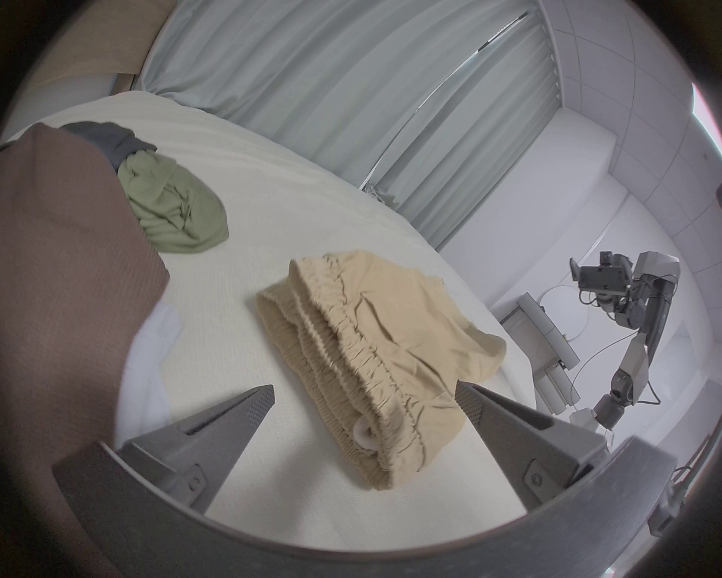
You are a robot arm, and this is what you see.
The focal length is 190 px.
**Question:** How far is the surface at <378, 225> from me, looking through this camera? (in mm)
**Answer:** 623 millimetres

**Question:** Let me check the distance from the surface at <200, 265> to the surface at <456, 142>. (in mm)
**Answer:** 1771 millimetres

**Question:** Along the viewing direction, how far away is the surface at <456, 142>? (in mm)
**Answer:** 1193 millimetres

